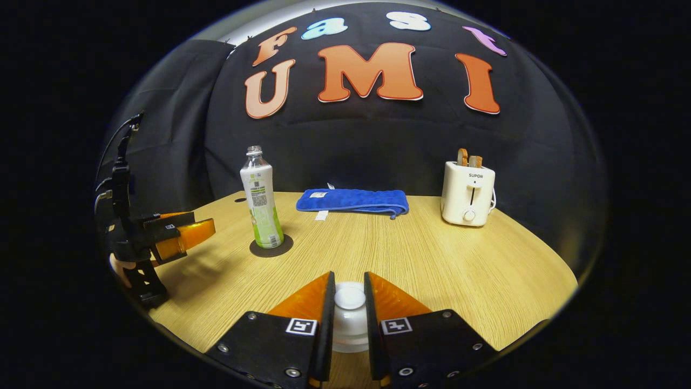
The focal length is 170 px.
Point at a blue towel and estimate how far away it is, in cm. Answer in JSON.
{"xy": [382, 201], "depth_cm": 51.6}
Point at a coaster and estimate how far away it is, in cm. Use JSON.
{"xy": [265, 253], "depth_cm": 29.9}
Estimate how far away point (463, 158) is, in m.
0.42
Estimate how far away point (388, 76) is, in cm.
46.1
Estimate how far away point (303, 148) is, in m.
0.66
